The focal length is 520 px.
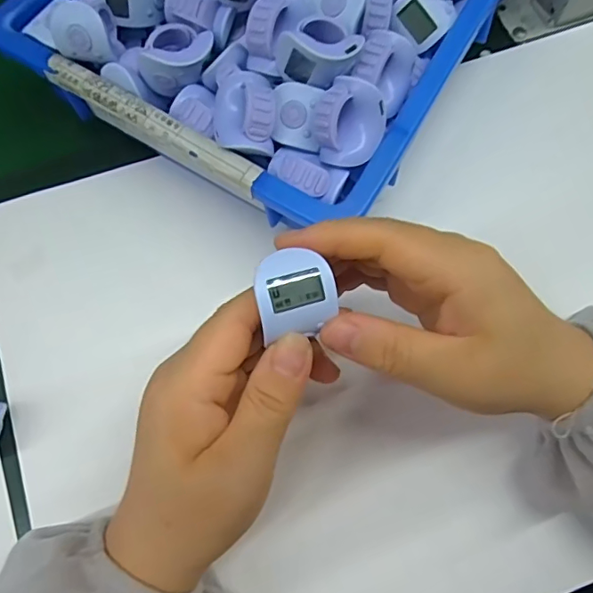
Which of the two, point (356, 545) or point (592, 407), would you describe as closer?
point (592, 407)

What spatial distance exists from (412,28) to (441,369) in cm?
19.9

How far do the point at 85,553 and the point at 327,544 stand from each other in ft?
0.40

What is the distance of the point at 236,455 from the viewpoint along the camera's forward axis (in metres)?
0.19

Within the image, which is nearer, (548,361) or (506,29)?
(548,361)

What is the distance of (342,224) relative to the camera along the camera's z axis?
0.662ft

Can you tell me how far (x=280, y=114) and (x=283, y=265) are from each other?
106 millimetres

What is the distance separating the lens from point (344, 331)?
0.20 m

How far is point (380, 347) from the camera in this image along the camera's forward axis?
0.652 ft

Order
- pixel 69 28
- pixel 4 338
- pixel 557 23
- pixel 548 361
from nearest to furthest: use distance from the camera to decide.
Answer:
pixel 548 361, pixel 69 28, pixel 4 338, pixel 557 23

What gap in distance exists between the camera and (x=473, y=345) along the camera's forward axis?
200 mm

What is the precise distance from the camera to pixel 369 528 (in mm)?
272

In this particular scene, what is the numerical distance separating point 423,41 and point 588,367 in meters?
0.19

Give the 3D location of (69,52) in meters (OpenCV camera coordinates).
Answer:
(-0.123, -0.132, 0.282)

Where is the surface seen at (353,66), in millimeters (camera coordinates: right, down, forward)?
(29, -117, 264)

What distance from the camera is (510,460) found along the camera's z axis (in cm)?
26.7

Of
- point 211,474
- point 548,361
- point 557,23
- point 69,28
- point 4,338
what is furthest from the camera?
point 557,23

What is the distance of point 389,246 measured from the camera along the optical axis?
0.20 meters

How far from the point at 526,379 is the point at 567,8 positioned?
287 mm

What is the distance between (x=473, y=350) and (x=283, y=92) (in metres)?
0.16

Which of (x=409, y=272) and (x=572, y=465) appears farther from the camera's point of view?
(x=572, y=465)

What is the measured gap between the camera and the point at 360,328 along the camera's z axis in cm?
20.0

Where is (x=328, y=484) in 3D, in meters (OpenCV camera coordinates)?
(0.017, 0.100, 0.276)
